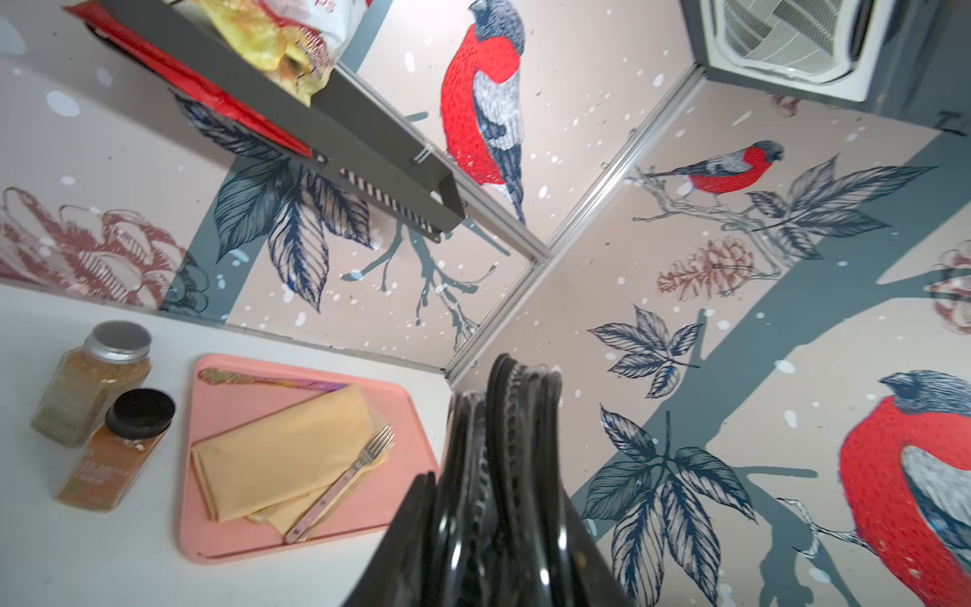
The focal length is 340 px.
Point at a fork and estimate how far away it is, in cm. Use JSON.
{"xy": [379, 443], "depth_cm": 57.1}
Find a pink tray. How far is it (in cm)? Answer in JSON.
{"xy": [227, 407], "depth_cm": 45.8}
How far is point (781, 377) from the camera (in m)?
0.561
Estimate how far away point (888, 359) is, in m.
0.494
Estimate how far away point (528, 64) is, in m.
0.615
